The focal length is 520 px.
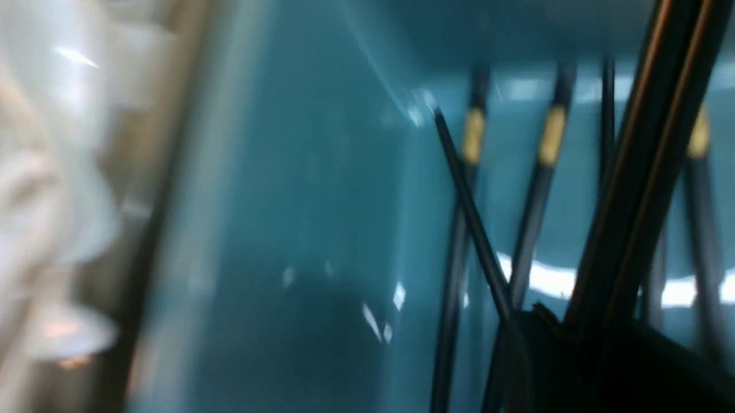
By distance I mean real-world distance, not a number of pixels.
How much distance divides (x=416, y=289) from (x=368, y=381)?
0.040 metres

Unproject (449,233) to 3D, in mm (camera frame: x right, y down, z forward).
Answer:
(28, 7, 206)

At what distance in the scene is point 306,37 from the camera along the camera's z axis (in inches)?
6.69

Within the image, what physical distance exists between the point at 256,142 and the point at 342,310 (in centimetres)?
7.3

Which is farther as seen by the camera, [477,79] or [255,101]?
[477,79]

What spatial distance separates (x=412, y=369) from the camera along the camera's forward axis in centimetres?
20.0

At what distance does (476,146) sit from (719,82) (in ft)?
0.285

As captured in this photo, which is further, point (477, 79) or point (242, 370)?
point (477, 79)

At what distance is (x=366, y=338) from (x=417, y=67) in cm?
11.2

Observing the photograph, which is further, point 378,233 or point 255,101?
point 378,233

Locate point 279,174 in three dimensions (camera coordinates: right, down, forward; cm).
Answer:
(-3.1, -1.3, 16.6)

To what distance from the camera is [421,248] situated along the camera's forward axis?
8.25 inches

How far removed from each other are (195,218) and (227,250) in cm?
1.3

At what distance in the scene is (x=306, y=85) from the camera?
0.575 ft

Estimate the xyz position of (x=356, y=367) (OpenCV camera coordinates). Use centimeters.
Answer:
(-0.8, 5.8, 20.1)

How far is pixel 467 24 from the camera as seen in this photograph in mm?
194

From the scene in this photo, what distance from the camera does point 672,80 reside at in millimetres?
79

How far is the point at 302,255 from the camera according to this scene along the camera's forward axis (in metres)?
0.174

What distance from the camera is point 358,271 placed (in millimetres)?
202

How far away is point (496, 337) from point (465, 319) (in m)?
0.013

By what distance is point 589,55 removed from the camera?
19.6cm
